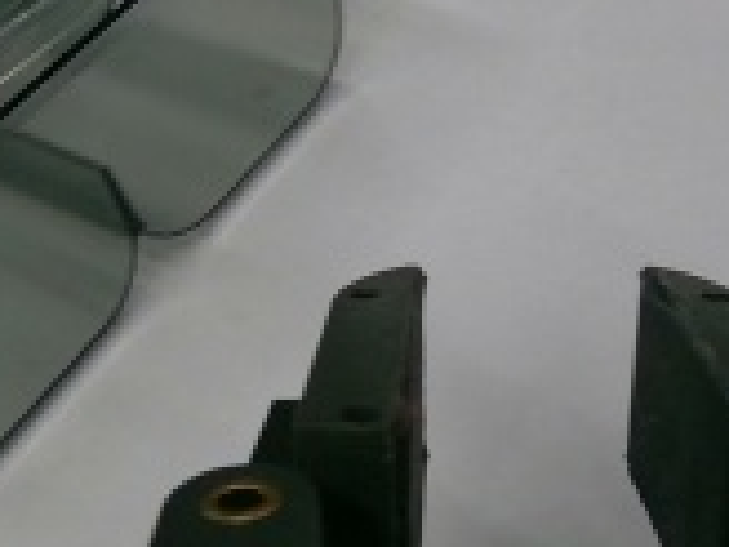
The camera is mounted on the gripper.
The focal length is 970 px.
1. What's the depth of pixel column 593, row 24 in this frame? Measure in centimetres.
19.4 centimetres
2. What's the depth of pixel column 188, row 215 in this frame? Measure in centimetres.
17.2 centimetres
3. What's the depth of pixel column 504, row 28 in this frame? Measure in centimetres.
19.8 centimetres
